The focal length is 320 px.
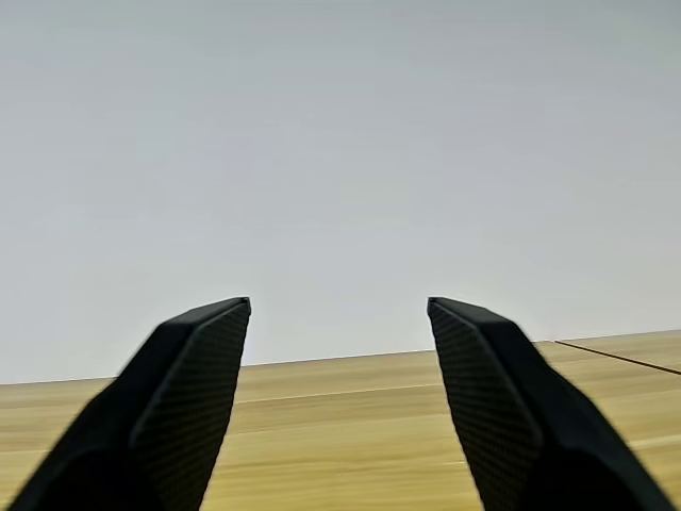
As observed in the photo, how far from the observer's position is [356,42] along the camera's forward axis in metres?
0.592

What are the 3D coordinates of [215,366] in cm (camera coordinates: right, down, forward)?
(-3.1, 2.2, 7.9)

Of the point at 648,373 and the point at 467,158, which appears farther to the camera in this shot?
the point at 467,158

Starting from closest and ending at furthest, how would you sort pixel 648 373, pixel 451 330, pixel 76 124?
pixel 451 330, pixel 648 373, pixel 76 124

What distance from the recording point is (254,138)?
2.060ft

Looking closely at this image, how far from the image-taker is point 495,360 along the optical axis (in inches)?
2.52

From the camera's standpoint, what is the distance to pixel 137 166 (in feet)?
2.094

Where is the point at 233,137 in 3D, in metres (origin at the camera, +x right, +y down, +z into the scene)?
(-0.209, -0.266, 0.628)

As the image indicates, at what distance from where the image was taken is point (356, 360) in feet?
2.299

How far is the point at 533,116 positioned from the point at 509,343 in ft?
2.381

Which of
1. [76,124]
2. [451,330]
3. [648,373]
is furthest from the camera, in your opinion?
[76,124]

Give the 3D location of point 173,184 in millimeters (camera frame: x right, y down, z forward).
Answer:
(-334, -180, 646)

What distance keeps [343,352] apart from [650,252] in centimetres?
67.8

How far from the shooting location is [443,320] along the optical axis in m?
0.090

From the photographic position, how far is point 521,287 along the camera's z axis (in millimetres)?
678

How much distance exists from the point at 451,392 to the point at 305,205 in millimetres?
596

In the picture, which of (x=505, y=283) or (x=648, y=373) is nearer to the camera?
(x=648, y=373)

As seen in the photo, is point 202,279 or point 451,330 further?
point 202,279

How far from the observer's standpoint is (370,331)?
0.704 metres

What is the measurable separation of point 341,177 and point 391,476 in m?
0.515

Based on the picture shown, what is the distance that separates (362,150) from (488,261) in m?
0.344

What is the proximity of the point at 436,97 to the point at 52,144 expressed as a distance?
756 mm

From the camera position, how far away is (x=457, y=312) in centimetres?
8.2
